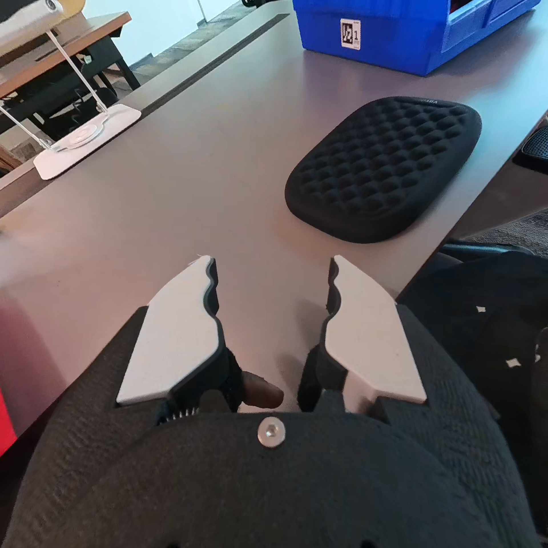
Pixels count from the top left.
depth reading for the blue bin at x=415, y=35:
26 cm
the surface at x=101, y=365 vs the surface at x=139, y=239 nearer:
the surface at x=101, y=365
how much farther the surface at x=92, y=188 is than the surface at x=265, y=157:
8 cm
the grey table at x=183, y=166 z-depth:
33 cm
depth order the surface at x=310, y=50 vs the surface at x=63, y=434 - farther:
the surface at x=310, y=50
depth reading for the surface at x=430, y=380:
6 cm
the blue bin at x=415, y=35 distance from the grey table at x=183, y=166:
32 cm
